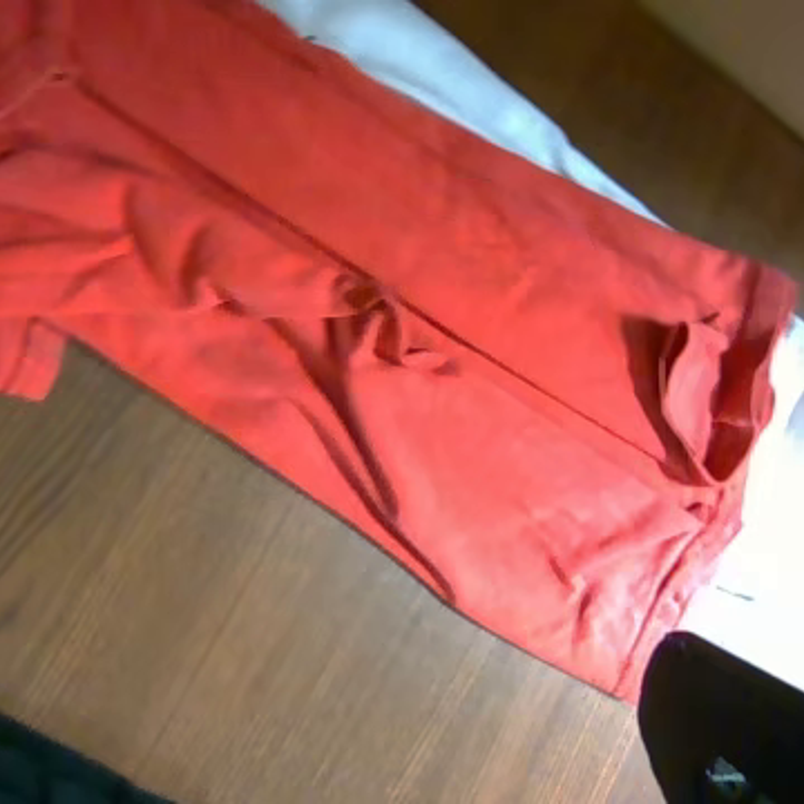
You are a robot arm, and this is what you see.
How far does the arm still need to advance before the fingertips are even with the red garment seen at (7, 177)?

~21.2 centimeters

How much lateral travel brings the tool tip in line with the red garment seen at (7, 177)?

left: 11.5 centimeters

